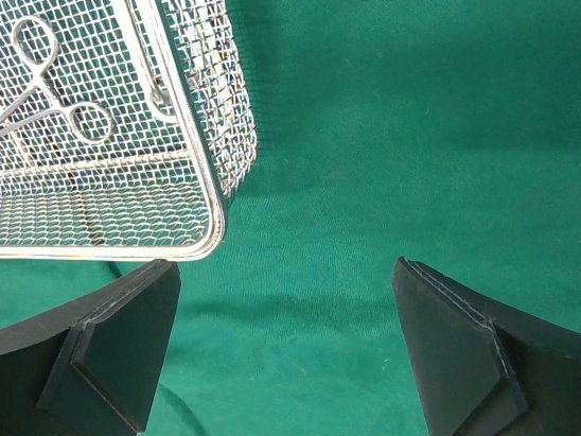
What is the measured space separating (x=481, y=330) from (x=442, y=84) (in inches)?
4.65

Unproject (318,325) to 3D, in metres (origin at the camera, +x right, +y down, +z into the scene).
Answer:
(0.018, 0.068, 0.266)

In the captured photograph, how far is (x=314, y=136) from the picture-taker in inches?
7.83

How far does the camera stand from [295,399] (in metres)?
0.318

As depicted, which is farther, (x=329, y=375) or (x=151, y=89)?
(x=329, y=375)

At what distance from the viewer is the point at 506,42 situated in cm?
15.7

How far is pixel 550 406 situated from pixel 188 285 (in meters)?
0.244

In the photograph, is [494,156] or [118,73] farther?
[118,73]

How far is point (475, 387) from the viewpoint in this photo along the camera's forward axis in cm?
8.8

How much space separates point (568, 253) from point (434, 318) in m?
0.124

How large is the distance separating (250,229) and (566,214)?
0.156 m

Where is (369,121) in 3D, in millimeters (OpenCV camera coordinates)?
(36, -44, 188)

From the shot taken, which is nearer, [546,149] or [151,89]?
[151,89]

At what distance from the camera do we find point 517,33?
15.4cm

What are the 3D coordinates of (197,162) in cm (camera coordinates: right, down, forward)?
(-3.2, -1.9, 14.3)

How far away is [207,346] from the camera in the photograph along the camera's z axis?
31.1 centimetres

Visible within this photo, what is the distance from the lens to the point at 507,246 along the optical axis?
20.1 cm

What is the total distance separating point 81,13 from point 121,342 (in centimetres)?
16.8

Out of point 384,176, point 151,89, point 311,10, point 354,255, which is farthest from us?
point 354,255

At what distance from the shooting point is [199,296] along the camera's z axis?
28.4cm

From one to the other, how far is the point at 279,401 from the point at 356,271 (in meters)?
0.153

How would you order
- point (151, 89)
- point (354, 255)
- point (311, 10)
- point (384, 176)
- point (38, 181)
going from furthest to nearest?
point (38, 181) > point (354, 255) > point (384, 176) > point (311, 10) > point (151, 89)

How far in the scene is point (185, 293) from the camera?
28.6 cm
